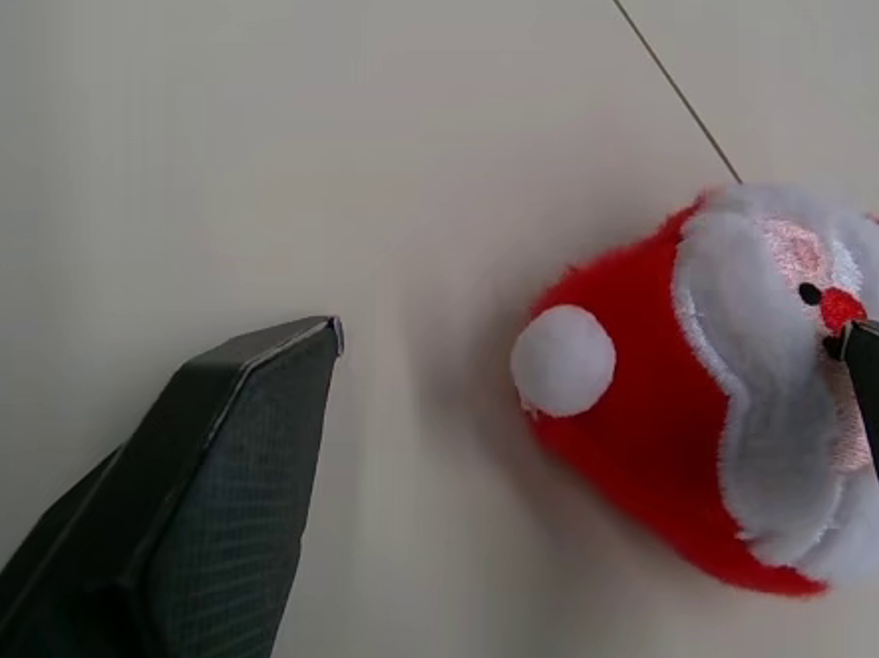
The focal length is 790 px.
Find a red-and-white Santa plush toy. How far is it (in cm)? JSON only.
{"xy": [746, 398], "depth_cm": 11.2}
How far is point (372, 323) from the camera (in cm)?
12.6
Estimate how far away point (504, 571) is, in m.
0.121
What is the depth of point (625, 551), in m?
0.135
